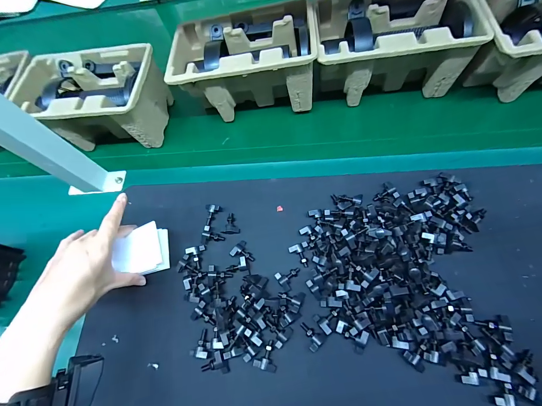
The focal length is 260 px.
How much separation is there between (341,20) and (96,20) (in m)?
0.71

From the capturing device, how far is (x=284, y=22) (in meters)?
0.41

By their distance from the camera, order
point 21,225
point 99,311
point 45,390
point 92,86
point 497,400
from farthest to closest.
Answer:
point 21,225
point 92,86
point 99,311
point 497,400
point 45,390

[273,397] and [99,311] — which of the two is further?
[99,311]

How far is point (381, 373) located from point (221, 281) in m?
0.22

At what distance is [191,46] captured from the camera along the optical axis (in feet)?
1.52

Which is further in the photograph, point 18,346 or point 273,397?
point 273,397

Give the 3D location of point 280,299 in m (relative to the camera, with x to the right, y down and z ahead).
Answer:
(0.011, 0.119, 0.325)

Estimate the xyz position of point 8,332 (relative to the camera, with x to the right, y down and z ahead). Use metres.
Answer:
(-0.231, 0.114, 0.232)

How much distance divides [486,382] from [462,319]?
6.1cm

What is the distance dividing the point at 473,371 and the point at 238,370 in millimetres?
258

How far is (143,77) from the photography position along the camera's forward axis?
407 mm

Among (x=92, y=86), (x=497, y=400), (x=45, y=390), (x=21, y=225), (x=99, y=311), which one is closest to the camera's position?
(x=45, y=390)

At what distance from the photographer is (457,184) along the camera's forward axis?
1.165 ft

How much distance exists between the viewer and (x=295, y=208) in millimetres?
388

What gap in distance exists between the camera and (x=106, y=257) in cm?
29.0

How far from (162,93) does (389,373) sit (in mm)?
541

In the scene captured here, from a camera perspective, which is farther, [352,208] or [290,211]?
[290,211]

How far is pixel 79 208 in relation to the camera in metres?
0.71

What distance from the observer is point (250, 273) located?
35.5cm

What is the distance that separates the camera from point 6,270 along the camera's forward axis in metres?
0.40

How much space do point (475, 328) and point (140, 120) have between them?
53.1cm

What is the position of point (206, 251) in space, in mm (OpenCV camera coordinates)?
(-92, 69, 375)
